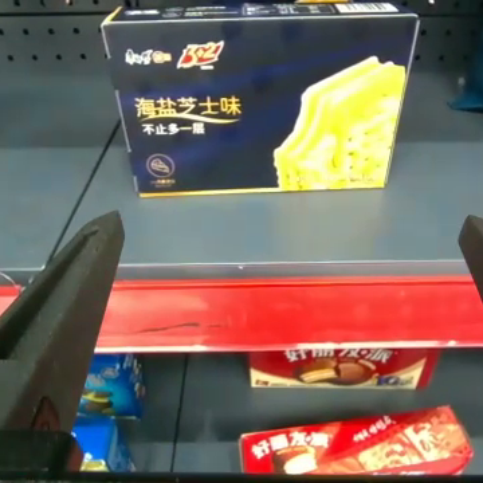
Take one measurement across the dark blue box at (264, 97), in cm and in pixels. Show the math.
Physical span ≈ 15.7 cm
Opposite edges: (118, 103), (404, 93)
Span in the image = √((404 − 118)² + (103 − 93)²) = 286 px
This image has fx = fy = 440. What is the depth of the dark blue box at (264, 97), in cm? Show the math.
Depth = focal length × physical span / span in the image = 440 × 15.7 / 286 = 24.2 cm
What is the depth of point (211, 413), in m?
0.591
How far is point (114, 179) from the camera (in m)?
0.296
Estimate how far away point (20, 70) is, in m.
0.436
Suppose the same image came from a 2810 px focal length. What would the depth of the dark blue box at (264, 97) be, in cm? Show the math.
Depth = focal length × physical span / span in the image = 2810 × 15.7 / 286 = 154.3 cm
